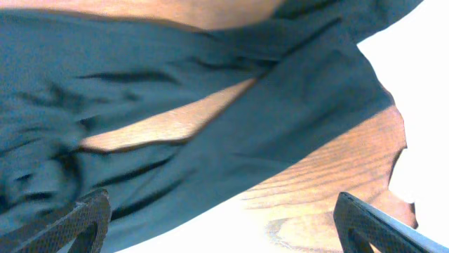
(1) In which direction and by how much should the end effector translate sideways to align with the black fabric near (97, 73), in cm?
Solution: 15.7 centimeters to the left, more or less.
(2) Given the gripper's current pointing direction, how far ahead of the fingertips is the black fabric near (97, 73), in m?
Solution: 0.209 meters in the pointing direction.
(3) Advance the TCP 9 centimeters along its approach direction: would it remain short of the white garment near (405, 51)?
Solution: Yes.
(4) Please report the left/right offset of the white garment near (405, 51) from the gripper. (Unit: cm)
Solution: That's 22.3 centimeters to the right.
